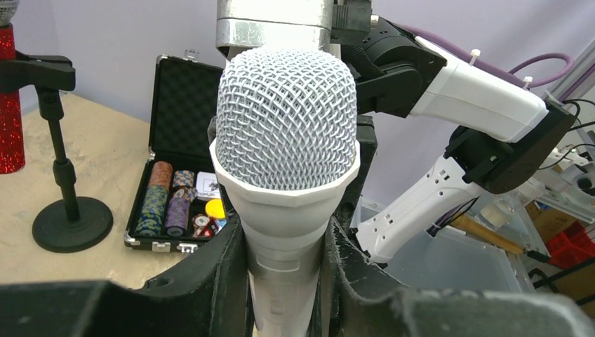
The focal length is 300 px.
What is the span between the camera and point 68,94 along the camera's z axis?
29.31 inches

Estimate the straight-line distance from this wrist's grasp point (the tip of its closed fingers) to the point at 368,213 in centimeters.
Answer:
67.6

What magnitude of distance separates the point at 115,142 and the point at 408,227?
645mm

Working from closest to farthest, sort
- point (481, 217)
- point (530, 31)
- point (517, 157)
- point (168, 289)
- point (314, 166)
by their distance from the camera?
point (168, 289) < point (314, 166) < point (517, 157) < point (530, 31) < point (481, 217)

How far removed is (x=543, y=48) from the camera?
54.5 cm

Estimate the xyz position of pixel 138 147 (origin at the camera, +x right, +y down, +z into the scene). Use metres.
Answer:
(-0.378, -0.054, 0.692)

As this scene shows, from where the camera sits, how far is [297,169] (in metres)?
0.083

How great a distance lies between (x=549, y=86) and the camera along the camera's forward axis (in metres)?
0.581

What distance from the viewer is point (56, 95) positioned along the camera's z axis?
35.3 cm

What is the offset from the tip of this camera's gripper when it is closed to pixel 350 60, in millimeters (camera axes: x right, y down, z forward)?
(44, -107, 75)

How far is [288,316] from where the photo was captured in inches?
5.26

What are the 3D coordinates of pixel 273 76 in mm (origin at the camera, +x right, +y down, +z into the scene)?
(-7, -24, 77)

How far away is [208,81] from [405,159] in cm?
48.6

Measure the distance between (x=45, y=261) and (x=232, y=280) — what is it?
547 mm

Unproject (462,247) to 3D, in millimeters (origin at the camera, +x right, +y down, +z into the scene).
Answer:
(435, 208, 815)

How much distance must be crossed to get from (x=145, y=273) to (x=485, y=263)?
815 millimetres

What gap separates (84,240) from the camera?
19.14 inches

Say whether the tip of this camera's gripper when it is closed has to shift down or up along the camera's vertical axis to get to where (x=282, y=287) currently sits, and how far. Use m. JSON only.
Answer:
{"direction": "down", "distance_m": 0.022}

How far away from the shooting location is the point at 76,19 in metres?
0.659

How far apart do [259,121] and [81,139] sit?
29.40 inches

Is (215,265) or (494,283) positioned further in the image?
(494,283)

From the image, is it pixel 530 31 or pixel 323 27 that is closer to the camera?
pixel 323 27

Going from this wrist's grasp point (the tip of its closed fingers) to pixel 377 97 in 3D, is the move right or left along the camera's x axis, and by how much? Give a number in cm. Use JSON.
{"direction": "right", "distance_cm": 6.5}

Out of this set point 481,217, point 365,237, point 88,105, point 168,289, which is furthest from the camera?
point 481,217

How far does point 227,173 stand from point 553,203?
147.8 centimetres

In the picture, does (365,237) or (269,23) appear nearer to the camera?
(269,23)

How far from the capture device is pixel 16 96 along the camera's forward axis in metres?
0.328
